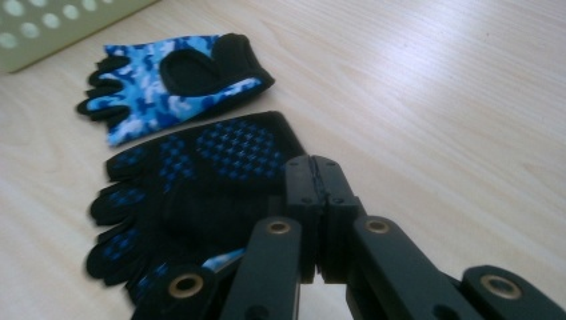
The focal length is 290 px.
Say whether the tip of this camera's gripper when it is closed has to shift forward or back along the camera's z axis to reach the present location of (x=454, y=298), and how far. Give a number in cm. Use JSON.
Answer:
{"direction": "back", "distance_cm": 6.4}

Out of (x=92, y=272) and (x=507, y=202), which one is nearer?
(x=92, y=272)

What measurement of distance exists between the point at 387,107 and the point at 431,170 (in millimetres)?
57

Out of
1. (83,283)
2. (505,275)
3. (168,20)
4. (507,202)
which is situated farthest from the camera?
(168,20)

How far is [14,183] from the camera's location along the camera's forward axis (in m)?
0.160

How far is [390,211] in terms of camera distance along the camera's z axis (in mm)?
171

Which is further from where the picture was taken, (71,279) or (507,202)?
(507,202)

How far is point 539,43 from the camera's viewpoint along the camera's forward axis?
11.21 inches

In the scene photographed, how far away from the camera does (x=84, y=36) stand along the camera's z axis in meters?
0.227

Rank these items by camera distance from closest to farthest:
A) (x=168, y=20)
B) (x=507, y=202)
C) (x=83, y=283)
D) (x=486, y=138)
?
(x=83, y=283), (x=507, y=202), (x=486, y=138), (x=168, y=20)

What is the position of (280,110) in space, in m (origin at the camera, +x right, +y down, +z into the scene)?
(-0.001, -0.035, 0.207)

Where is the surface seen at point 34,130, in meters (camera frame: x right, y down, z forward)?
(-0.155, -0.019, 0.180)

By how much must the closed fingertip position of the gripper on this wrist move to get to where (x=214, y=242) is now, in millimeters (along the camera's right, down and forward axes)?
(-41, 32, 25)

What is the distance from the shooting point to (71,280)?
136mm

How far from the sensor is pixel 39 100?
7.57 inches

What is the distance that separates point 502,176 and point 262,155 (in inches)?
6.32

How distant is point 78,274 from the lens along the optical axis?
13.8cm

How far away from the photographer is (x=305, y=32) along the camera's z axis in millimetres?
260

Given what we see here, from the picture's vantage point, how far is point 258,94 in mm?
213

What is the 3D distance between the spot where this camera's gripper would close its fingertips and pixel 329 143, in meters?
0.087

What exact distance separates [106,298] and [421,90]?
248 millimetres

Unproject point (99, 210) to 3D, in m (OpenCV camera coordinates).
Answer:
(-0.096, 0.026, 0.151)

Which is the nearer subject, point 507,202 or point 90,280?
point 90,280

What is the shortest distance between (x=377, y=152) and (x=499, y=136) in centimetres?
9.9

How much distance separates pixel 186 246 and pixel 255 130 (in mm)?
78

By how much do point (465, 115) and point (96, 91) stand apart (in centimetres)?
26.5

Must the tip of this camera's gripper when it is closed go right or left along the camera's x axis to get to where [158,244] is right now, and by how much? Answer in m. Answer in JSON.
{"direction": "left", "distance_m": 0.070}
